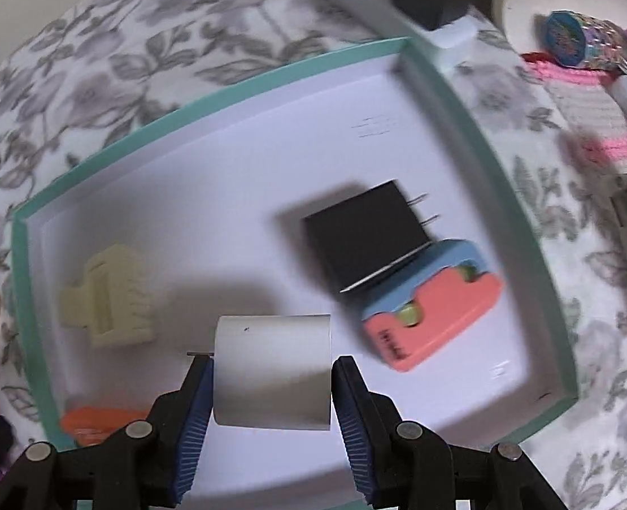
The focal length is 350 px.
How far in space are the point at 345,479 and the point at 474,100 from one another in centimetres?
24.6

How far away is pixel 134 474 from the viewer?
54 millimetres

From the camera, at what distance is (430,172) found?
0.191m

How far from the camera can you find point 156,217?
19.3 cm

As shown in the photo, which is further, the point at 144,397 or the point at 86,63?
the point at 86,63

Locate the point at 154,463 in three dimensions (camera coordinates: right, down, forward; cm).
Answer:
(-3.5, 4.8, 6.2)

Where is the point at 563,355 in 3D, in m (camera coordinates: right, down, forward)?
(0.136, 0.050, 0.145)

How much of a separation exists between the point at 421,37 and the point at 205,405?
23.6 cm

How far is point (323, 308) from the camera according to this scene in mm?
177

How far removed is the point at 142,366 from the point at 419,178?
7.56 inches

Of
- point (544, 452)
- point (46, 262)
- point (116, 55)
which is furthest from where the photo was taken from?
point (116, 55)

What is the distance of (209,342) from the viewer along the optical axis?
0.577 ft

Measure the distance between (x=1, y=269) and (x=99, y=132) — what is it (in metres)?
0.140

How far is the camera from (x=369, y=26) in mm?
221

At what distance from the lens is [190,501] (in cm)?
15.5

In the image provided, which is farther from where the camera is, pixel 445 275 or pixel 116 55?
pixel 116 55

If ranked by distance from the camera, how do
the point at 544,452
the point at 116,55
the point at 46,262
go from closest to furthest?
the point at 544,452 < the point at 46,262 < the point at 116,55

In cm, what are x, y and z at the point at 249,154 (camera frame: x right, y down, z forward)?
(-3.7, -6.0, 19.9)

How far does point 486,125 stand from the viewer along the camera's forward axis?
0.199 metres

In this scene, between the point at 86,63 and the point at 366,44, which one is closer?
the point at 366,44

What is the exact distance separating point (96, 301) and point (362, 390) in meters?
0.145

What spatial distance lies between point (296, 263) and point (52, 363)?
6.72 inches

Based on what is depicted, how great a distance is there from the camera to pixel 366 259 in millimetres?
152
